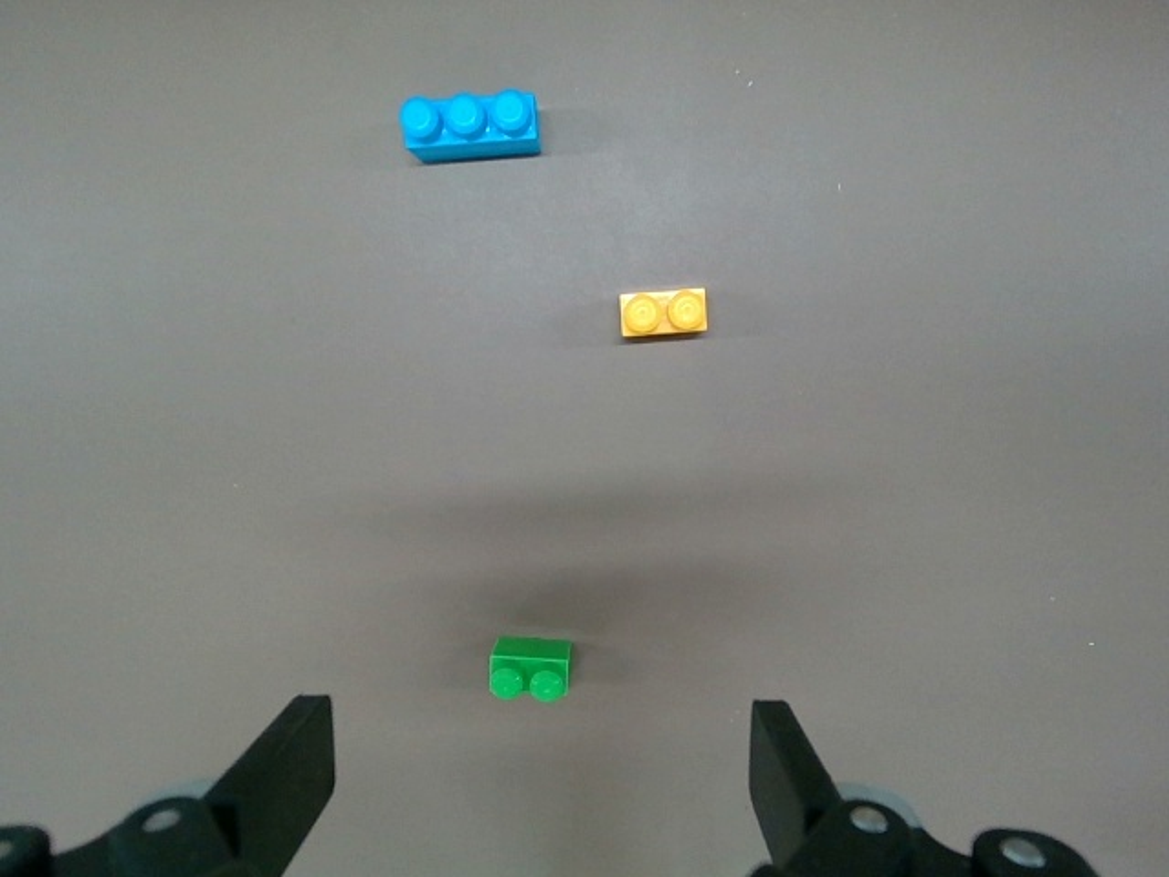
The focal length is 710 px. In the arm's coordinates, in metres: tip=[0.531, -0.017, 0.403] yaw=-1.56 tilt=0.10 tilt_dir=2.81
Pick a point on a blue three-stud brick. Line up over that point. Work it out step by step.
Blue three-stud brick: at (472, 125)
Spot straight below the gripper: (595, 429)
Gap right in the image: about -0.081 m
Gap up in the image: about 0.223 m
Image right, in the arm's axes = (cos(yaw), sin(yaw)) = (cos(-1.56), sin(-1.56)) = (0.011, -1.000)
Image up, in the arm's axes = (-sin(yaw), cos(yaw)) = (1.000, 0.011)
Move = gap right * image right + gap up * image up = -0.081 * (0.011, -1.000) + 0.223 * (1.000, 0.011) = (0.222, 0.083) m
Target = tip + move = (0.531, -0.017) + (0.222, 0.083) = (0.753, 0.066) m
Distance to move = sqrt(0.222^2 + 0.083^2) = 0.237 m
Lined up before the move (within 0.02 m)? 0.237 >= 0.02, so no
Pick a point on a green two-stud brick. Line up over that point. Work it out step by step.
Green two-stud brick: at (530, 667)
Spot straight below the gripper: (595, 429)
Gap right in the image: about -0.054 m
Gap up in the image: about -0.187 m
Image right, in the arm's axes = (cos(yaw), sin(yaw)) = (cos(-1.56), sin(-1.56)) = (0.011, -1.000)
Image up, in the arm's axes = (-sin(yaw), cos(yaw)) = (1.000, 0.011)
Move = gap right * image right + gap up * image up = -0.054 * (0.011, -1.000) + (-0.187) * (1.000, 0.011) = (-0.188, 0.052) m
Target = tip + move = (0.531, -0.017) + (-0.188, 0.052) = (0.343, 0.035) m
Distance to move = sqrt((-0.188)^2 + 0.052^2) = 0.195 m
Lined up before the move (within 0.02 m)? 0.195 >= 0.02, so no
